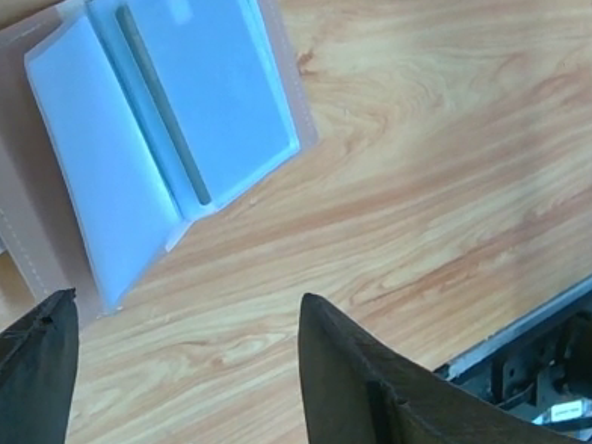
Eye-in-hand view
Operator: Pixel (x=508, y=429) closer than 5 cm to the lens?
Robot: No.
Operator: Which object lies further away from the lens, pixel (x=98, y=266) or pixel (x=225, y=295)?
Robot: pixel (x=225, y=295)
Operator: What depth would a depth sensor at the camera report for pixel (x=571, y=281) in cm? Number only.
Robot: 54.8
Operator: Need depth of pixel (x=307, y=225) from the camera. In cm, please. Number only.
Robot: 33.3
Operator: Need depth of pixel (x=30, y=443) from the camera. In cm, please. Number only.
Robot: 9.6
